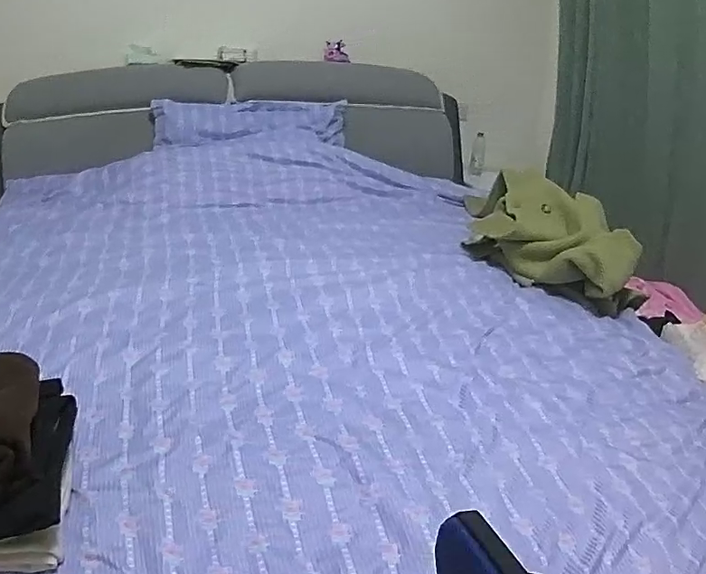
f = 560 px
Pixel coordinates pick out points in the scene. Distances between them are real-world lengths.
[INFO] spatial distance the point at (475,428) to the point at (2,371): 64 centimeters.
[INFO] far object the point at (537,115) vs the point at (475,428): The point at (537,115).
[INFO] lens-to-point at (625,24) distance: 191 centimeters.
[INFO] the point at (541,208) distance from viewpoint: 144 centimeters.
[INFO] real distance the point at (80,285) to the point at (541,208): 116 centimeters.
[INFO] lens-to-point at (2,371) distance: 52 centimeters.
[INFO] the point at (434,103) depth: 228 centimeters.
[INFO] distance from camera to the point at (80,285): 106 centimeters.
